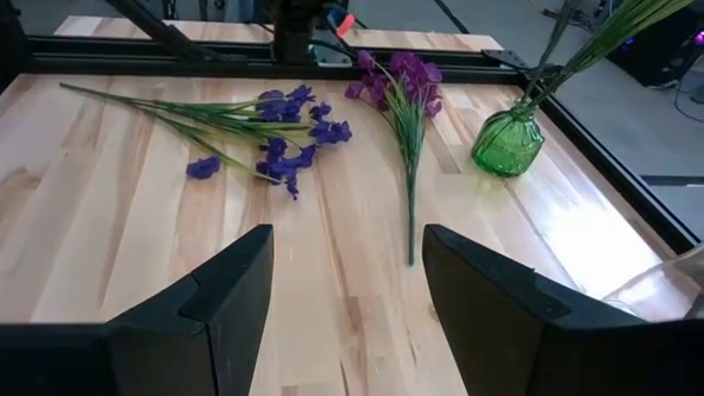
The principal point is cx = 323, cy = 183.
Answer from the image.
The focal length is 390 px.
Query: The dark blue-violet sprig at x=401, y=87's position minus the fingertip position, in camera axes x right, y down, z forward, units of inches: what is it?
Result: 3.7, -5.4, 15.7
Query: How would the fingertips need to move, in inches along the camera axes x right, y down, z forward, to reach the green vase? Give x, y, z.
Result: 7.8, -2.3, 12.5
